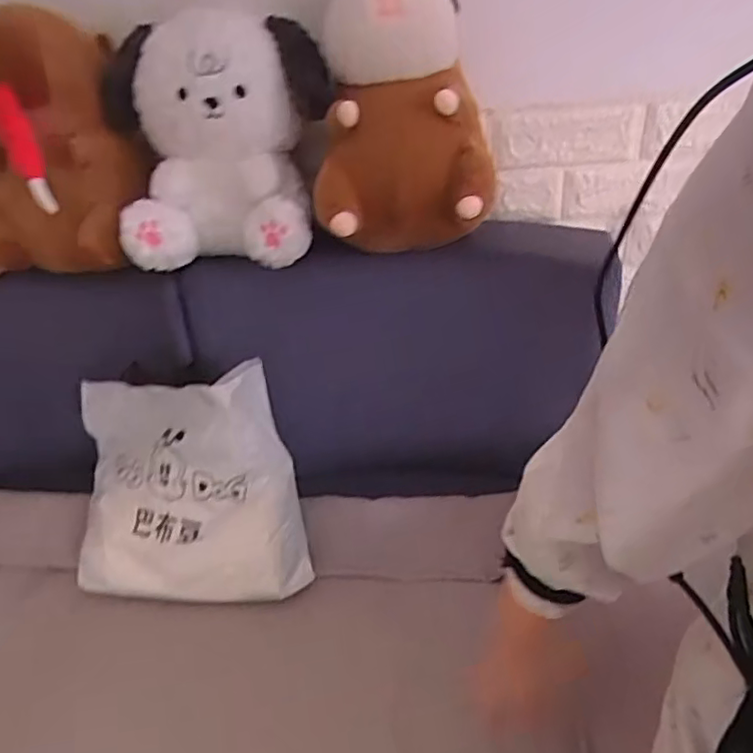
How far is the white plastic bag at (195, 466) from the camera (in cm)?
81.0
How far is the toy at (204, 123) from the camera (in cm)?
70.1
